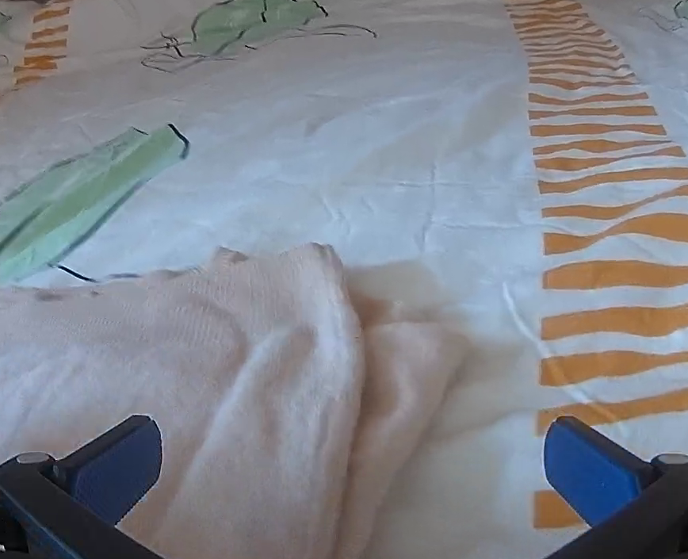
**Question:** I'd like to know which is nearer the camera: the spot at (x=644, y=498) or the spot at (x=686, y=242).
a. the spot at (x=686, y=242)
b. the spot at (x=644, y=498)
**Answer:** b. the spot at (x=644, y=498)

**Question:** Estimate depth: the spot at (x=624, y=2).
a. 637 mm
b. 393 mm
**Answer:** a. 637 mm

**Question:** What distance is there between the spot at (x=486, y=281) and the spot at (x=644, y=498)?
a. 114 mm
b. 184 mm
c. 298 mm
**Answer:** b. 184 mm

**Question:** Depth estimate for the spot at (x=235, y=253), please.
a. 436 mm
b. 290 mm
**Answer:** b. 290 mm

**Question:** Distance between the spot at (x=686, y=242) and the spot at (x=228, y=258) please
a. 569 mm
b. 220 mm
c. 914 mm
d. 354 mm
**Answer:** b. 220 mm

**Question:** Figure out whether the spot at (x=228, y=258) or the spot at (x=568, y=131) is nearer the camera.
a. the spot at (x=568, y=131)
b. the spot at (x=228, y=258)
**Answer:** b. the spot at (x=228, y=258)

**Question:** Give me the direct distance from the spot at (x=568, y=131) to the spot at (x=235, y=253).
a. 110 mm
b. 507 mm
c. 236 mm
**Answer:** c. 236 mm

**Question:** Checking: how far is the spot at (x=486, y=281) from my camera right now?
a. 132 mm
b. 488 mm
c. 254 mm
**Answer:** c. 254 mm

